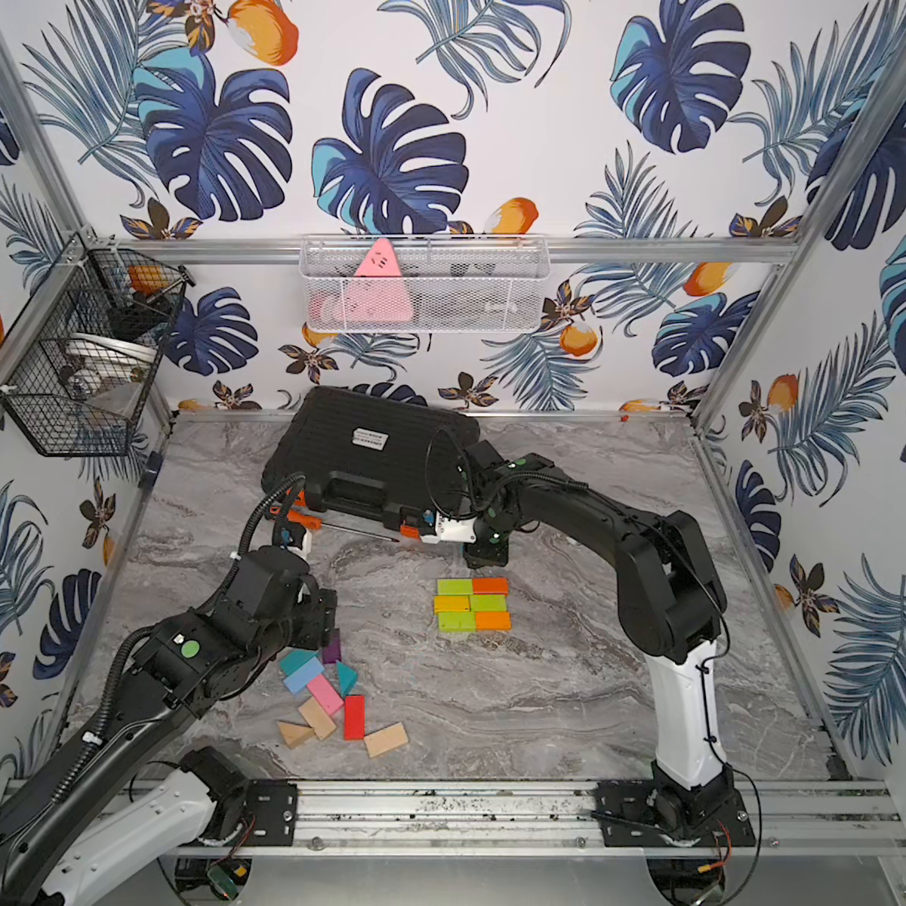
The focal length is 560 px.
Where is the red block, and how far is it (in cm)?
(355, 705), 86.1 cm
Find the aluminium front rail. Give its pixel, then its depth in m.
(336, 818), 0.771 m
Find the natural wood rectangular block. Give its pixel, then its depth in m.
(378, 741), 0.815 m
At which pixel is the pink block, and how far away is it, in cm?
(325, 693), 85.7 cm
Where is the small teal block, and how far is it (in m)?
(347, 679), 0.861 m
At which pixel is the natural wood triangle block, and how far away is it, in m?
(293, 733), 0.811 m
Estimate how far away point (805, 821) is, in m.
0.78
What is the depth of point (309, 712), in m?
0.84
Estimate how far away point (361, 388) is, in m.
1.24
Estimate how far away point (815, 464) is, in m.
0.93
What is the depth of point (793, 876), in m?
0.71
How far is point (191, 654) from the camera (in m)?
0.49
